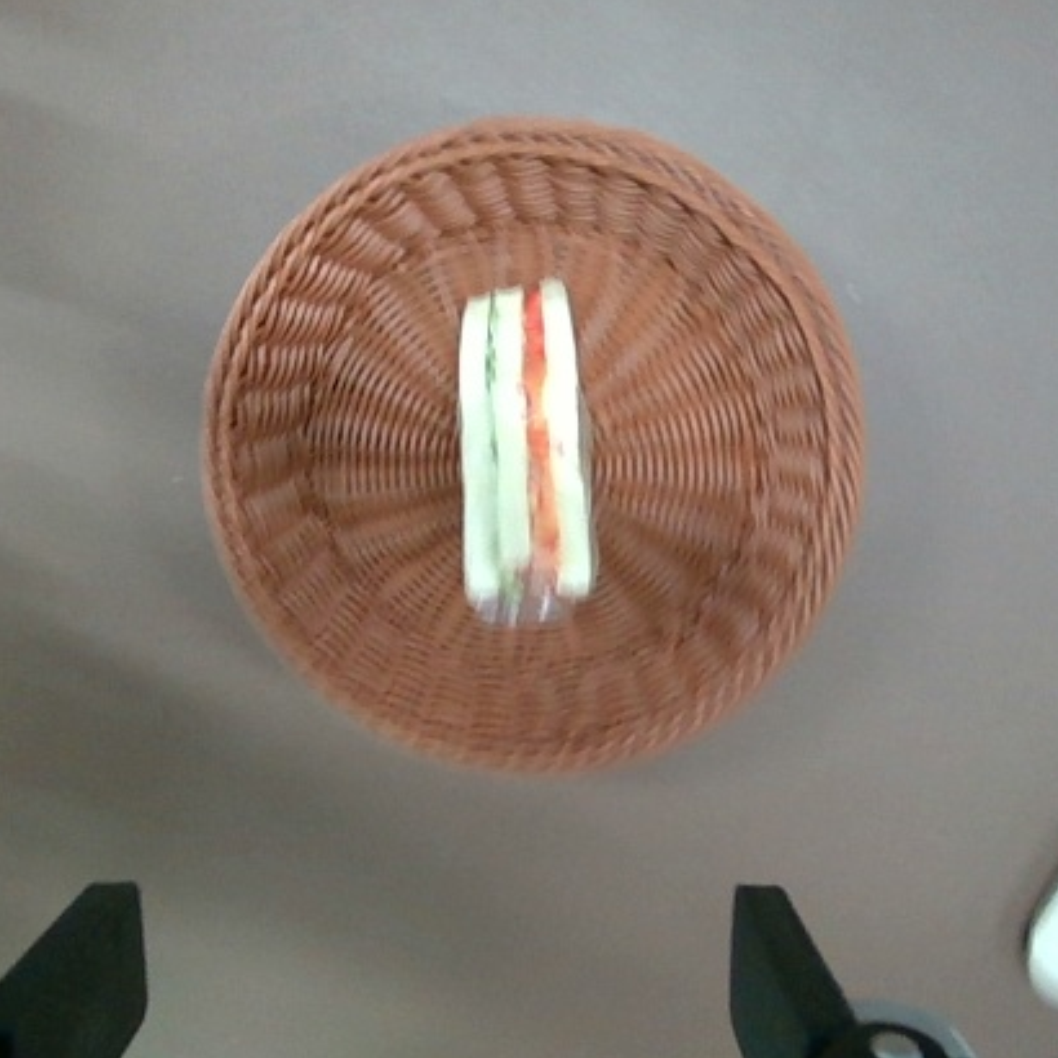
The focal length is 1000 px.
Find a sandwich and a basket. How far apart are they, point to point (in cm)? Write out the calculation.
Sandwich: at (525, 478), depth ≈ 39.7 cm
Basket: at (308, 605), depth ≈ 49.3 cm
Difference across the image ≈ 11.9 cm
Depth difference = 49.3 - 39.7 = 9.6 cm
Total distance = √(difference across the image² + depth difference²) = √(11.9² + 9.6²) = 15.3 cm
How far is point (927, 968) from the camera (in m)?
0.58
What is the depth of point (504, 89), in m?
0.45
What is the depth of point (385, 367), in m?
0.48
